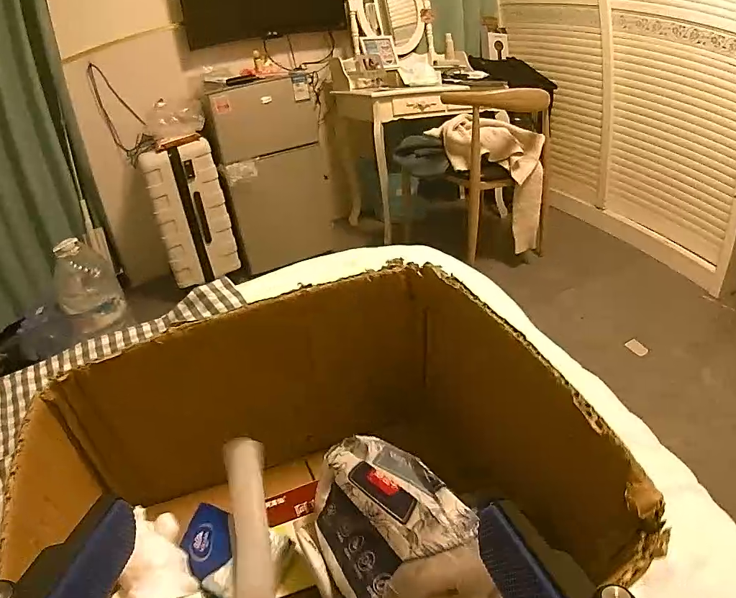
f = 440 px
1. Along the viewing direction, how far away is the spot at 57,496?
18.6 cm
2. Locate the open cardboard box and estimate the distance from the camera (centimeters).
309,353, 29.6 cm
